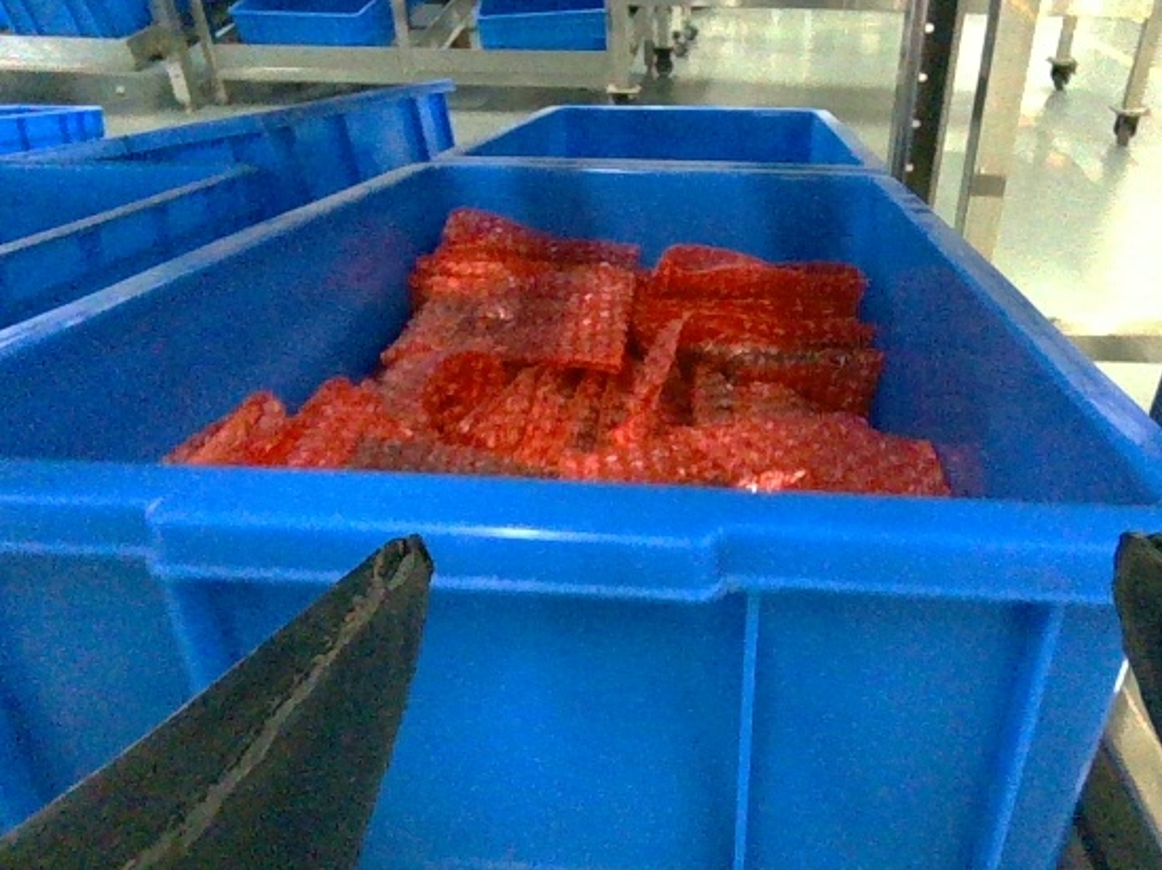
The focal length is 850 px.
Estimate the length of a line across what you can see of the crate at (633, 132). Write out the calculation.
Physical size ≈ 34.8 cm
Opposite edges: (511, 128), (857, 140)
Size in the image = sqrt((857 - 511)^2 + (140 - 128)^2) = 346 px
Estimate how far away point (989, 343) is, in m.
0.33
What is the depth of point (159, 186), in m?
0.64
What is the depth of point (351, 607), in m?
0.08
